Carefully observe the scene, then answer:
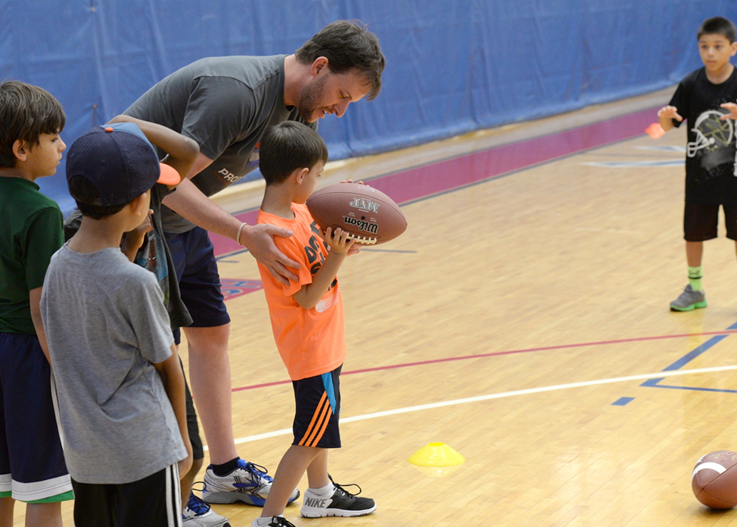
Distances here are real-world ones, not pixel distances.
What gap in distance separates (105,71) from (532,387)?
5.46 meters

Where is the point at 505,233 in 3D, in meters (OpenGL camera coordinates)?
(1.02, 0.23, -7.78)

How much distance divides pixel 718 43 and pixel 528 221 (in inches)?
118

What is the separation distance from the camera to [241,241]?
2.86 metres

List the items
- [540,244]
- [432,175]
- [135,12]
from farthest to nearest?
[432,175] > [135,12] > [540,244]

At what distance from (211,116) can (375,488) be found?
54.8 inches

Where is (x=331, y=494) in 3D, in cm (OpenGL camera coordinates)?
(-12, -73, -329)

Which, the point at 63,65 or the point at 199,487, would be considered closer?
the point at 199,487

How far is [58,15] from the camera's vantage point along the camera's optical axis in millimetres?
8185

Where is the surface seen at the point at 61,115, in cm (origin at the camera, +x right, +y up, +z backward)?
(-74, 36, -251)

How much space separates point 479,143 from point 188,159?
34.2ft

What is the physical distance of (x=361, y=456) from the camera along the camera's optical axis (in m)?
3.77

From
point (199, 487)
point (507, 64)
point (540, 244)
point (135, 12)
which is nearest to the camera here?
point (199, 487)

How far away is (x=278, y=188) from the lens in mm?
2941

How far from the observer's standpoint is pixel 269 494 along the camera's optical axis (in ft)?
9.92

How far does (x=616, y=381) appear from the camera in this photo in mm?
4516

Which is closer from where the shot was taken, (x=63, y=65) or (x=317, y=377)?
(x=317, y=377)

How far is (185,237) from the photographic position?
319 cm

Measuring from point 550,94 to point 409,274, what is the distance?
350 inches

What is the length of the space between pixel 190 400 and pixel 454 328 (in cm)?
283

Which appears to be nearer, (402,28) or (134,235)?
(134,235)

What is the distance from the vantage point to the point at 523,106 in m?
14.4

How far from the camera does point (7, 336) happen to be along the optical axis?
248 cm
